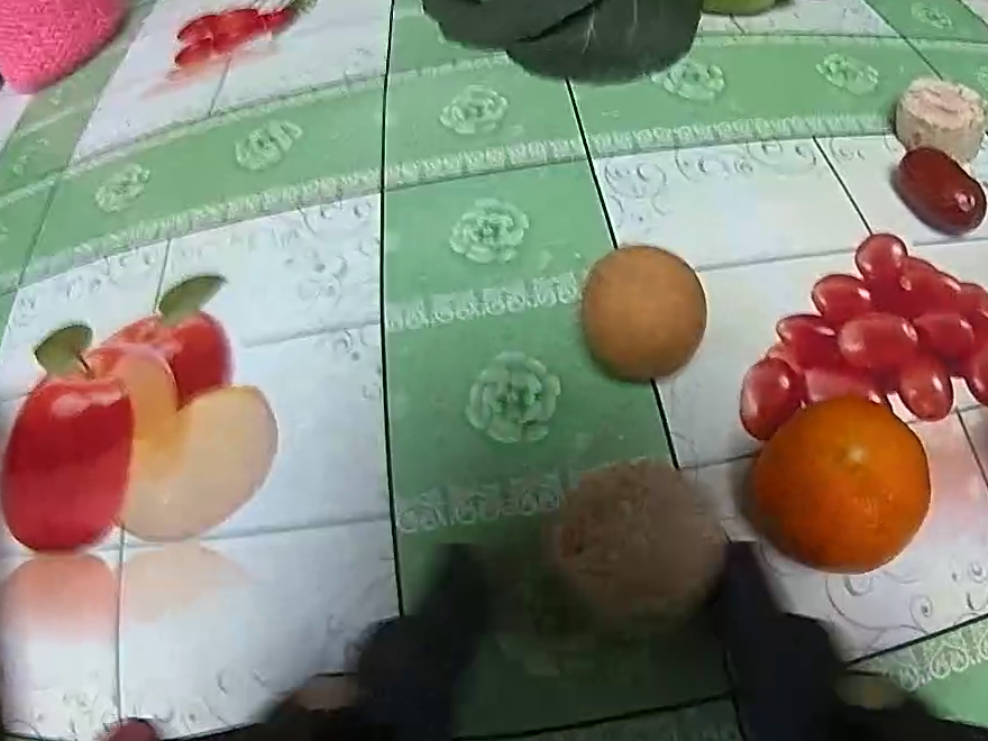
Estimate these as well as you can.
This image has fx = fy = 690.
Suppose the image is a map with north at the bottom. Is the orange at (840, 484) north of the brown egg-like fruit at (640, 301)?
Yes
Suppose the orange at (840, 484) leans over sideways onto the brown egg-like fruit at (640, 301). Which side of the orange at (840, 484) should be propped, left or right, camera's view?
Left
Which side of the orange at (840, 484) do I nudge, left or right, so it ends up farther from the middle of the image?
Left
